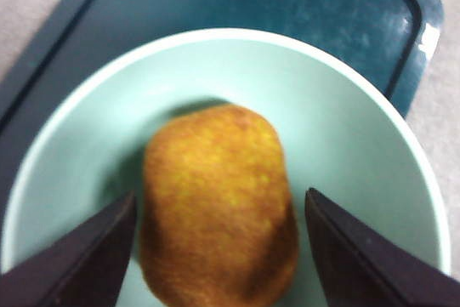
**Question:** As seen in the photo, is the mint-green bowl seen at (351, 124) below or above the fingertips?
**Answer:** above

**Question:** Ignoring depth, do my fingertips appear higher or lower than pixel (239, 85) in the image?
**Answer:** lower

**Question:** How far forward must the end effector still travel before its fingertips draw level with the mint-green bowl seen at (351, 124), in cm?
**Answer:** about 1.7cm

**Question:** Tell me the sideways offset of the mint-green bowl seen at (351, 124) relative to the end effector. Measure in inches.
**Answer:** right by 1.7in

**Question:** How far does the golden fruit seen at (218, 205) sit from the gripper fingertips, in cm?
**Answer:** about 0.7cm

